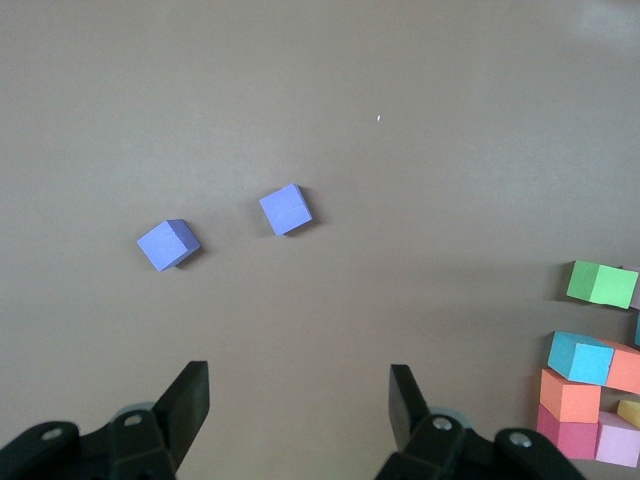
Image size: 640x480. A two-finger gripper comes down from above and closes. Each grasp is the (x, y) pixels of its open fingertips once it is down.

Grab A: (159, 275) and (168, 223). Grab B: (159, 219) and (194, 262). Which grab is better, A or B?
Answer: B

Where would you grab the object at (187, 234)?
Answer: [[155, 224], [185, 266]]

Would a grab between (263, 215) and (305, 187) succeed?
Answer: Yes

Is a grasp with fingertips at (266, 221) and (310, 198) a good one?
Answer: Yes

